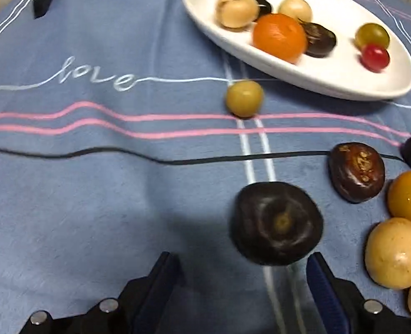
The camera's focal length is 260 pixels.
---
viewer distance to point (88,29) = 216 millimetres
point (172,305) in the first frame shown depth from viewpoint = 113 millimetres
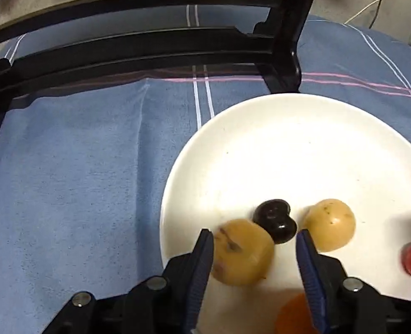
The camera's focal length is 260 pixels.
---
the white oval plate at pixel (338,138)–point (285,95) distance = 65 millimetres
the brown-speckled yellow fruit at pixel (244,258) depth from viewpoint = 137 millimetres
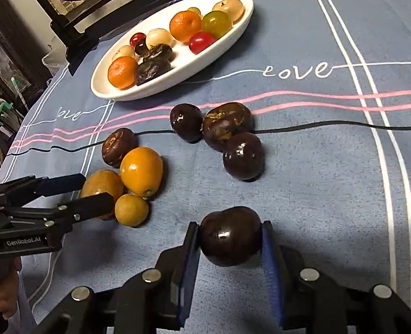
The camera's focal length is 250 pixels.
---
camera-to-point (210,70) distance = 260 millimetres
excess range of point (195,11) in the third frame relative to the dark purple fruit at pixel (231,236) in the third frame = 222 millimetres
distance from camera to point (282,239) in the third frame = 140 millimetres
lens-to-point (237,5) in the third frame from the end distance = 196 millimetres
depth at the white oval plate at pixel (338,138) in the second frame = 218 millimetres
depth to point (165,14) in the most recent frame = 378 millimetres
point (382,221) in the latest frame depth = 114 millimetres
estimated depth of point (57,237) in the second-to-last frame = 167 millimetres
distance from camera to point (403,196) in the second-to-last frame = 189 millimetres
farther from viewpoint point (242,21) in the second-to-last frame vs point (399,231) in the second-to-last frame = point (242,21) in the second-to-last frame
